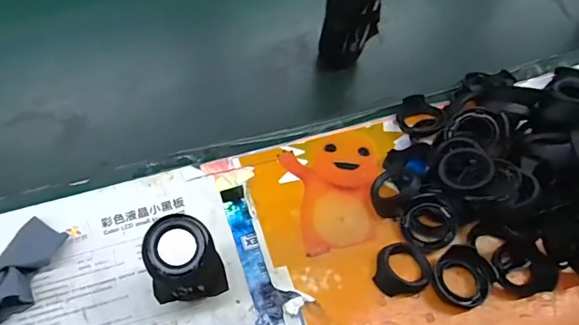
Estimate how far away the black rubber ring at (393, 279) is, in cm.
49.5
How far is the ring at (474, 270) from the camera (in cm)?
48.3
